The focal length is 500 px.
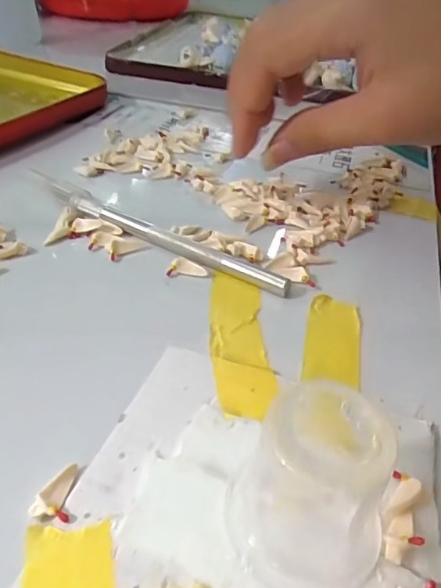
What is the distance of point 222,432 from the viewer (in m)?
0.143

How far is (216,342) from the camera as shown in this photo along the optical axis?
0.180 metres

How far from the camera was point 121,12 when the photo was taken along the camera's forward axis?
594 mm

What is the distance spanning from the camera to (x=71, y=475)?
0.135 meters

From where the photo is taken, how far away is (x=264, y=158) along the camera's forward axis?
22.6 centimetres

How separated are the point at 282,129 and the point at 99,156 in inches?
4.77

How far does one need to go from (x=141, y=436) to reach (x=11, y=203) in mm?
159

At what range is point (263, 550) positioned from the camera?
0.384ft

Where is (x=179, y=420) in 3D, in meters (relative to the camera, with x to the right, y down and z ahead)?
(-0.012, 0.038, 0.150)

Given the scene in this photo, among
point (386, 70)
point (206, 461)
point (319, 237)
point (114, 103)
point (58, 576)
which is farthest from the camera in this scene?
point (114, 103)

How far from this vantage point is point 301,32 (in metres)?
0.183

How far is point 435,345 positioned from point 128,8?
57.4cm

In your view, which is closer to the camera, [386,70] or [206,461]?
[206,461]

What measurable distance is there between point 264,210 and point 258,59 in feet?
0.252

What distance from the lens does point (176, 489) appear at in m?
0.129

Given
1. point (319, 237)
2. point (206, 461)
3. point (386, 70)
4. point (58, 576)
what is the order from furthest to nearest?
point (319, 237) → point (386, 70) → point (206, 461) → point (58, 576)

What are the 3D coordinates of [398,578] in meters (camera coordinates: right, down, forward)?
(0.041, 0.066, 0.116)

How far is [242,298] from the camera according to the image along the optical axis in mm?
201

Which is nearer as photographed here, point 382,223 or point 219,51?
point 382,223

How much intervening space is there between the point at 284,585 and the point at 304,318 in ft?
0.333

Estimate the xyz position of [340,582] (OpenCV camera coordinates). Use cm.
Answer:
(2.7, 6.5, 11.3)

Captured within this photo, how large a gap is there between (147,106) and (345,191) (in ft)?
0.577

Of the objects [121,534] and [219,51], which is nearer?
[121,534]
